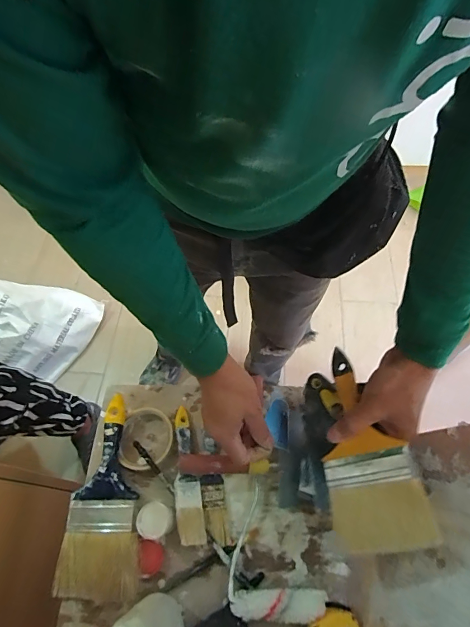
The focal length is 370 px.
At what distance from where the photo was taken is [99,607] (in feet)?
1.478

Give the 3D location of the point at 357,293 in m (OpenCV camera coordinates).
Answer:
(0.424, -0.069, 1.286)

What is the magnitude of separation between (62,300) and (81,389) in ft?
0.994

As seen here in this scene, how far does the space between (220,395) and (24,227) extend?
1302mm

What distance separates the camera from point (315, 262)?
1.669 ft

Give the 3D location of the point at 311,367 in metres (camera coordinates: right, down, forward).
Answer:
(0.248, 0.175, 1.209)

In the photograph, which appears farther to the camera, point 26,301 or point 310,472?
point 26,301

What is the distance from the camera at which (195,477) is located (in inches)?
20.31

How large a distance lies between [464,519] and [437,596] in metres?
0.081

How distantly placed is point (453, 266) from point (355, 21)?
10.61 inches

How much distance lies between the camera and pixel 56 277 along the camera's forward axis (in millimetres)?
1347

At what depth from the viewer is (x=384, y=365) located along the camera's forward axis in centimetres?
42.5

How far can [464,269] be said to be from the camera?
0.366 metres

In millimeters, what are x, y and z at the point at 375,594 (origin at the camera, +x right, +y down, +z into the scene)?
(161, 320, 425)

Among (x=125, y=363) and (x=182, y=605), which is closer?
(x=182, y=605)

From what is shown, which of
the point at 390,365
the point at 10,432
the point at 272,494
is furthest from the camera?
the point at 10,432

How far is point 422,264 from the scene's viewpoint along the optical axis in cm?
39.9

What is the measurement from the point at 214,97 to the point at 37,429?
0.901 metres

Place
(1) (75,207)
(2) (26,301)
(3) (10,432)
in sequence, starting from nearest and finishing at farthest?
(1) (75,207) → (3) (10,432) → (2) (26,301)

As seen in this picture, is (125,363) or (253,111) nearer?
(253,111)

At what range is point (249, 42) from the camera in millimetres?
185

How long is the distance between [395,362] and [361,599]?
284 millimetres

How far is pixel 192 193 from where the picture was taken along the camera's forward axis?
350 mm
